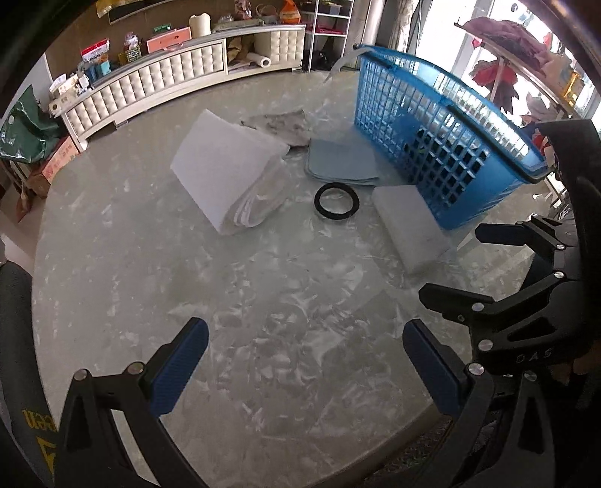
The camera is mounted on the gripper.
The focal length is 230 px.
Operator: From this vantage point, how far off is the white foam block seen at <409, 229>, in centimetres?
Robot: 20.8
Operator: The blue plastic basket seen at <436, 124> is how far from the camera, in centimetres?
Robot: 16.3
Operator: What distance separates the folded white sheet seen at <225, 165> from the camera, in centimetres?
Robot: 17.8
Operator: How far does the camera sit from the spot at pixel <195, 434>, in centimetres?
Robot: 12.1
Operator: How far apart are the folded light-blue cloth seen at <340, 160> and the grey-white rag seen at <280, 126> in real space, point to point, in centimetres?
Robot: 9.7
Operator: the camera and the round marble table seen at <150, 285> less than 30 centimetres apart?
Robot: Yes.
